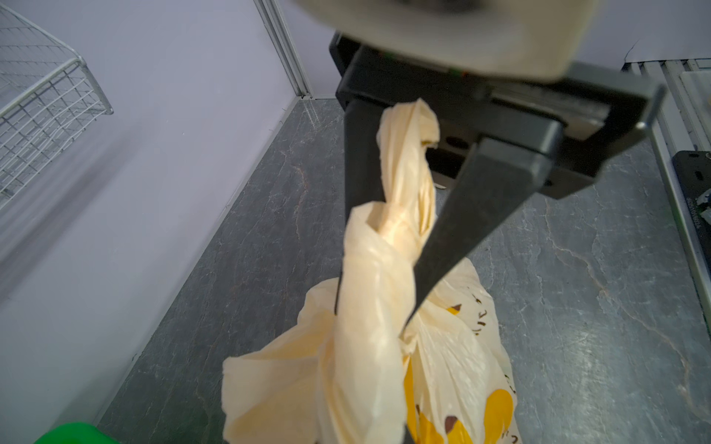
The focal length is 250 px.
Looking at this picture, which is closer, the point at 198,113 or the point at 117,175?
the point at 117,175

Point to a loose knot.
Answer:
(379, 246)

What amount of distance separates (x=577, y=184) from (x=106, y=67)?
537 mm

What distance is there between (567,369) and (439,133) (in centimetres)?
33.4

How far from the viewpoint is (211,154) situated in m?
0.51

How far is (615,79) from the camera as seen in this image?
65mm

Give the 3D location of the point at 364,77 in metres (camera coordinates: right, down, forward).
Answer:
(0.002, -0.045, 0.085)

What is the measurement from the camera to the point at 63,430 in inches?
10.60

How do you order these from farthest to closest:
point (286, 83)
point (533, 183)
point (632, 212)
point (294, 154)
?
point (286, 83), point (294, 154), point (632, 212), point (533, 183)

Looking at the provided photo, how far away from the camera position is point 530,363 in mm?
283

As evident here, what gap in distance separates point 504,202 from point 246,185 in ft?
1.85

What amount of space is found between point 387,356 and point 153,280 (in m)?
0.53

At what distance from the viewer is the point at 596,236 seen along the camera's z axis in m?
0.33

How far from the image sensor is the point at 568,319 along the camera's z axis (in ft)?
0.97

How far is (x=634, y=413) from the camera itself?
245 millimetres

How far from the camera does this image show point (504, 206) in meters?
0.07

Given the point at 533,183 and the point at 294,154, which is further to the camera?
the point at 294,154

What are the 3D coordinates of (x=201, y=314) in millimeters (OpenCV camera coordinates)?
(-263, 148, 413)
